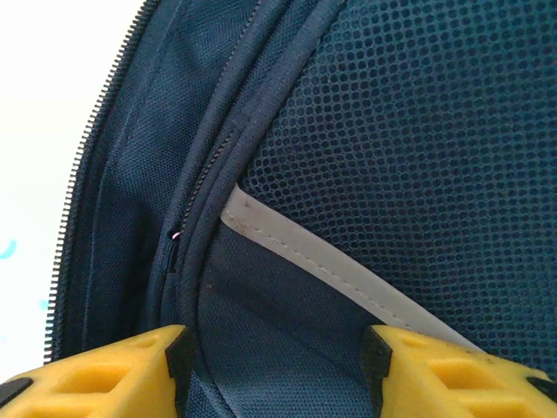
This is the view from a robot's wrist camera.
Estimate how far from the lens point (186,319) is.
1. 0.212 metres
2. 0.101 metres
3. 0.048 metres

2

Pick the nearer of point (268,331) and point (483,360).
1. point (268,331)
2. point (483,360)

2

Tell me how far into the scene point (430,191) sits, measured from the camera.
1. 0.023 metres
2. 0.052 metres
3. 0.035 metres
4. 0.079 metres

4

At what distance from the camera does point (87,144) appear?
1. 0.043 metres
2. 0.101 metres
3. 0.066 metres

2

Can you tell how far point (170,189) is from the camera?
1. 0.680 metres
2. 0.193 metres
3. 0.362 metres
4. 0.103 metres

4

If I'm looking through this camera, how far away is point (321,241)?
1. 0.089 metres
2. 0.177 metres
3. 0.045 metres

1

